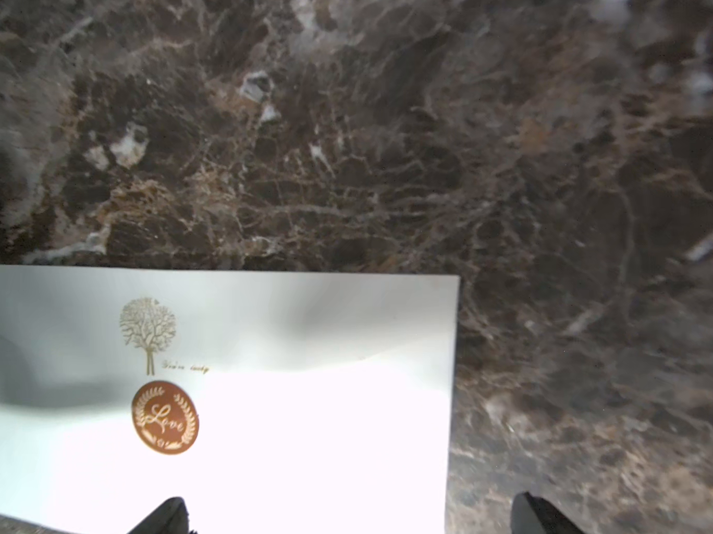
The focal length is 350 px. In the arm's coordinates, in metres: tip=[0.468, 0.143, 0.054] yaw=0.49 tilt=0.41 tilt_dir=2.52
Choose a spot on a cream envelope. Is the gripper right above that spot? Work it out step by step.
Cream envelope: pixel (253, 394)
Going straight down, the gripper lands at: (372, 444)
Gap right in the picture: about -0.047 m
Gap up in the picture: about 0.015 m
Picture right, in the arm's axes = (cos(yaw), sin(yaw)) = (cos(0.49), sin(0.49)) = (0.882, 0.471)
Picture up, in the arm's axes = (-sin(yaw), cos(yaw)) = (-0.471, 0.882)
Move = gap right * picture right + gap up * picture up = -0.047 * (0.882, 0.471) + 0.015 * (-0.471, 0.882) = (-0.049, -0.009) m
Target = tip + move = (0.468, 0.143) + (-0.049, -0.009) = (0.419, 0.134) m
Length of the move = sqrt((-0.049)^2 + (-0.009)^2) = 0.050 m
Lined up (within 0.02 m)? 0.050 >= 0.02, so no
